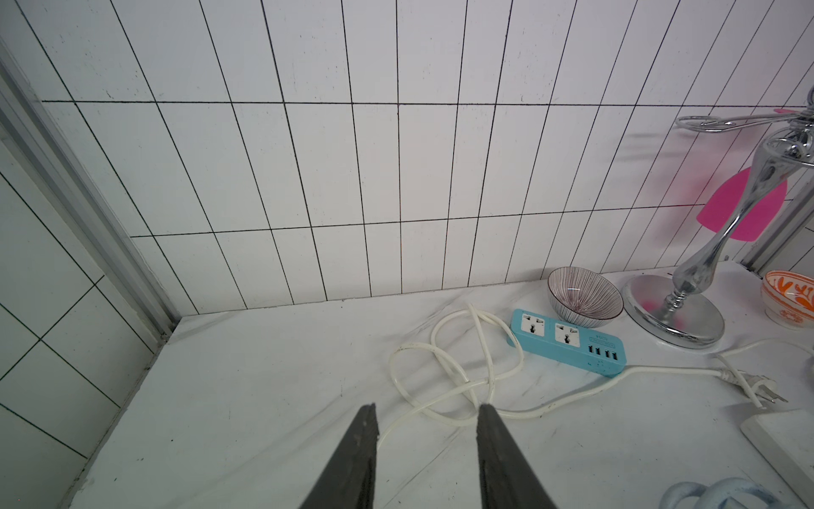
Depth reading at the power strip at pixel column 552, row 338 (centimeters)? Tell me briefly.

Around 41.3 cm.

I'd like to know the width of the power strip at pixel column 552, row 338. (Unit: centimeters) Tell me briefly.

About 5.5 cm, judging by the image.

